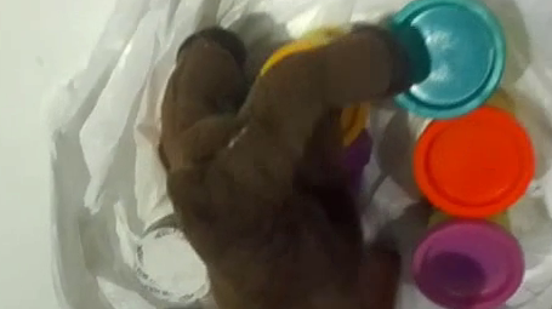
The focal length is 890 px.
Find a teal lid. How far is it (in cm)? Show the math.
Pixel: (448, 30)
Opposite edges: (407, 57), (504, 51)
Span in pixels = √((504 − 407)² + (57 − 51)²) = 97 px
Physical span ≈ 3.9 cm
Distance from the camera = focal length × physical span / span in pixels = 890 × 3.9 / 97 = 35.8 cm
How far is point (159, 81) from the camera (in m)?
0.410
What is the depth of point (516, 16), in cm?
38.6
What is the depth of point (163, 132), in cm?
38.5
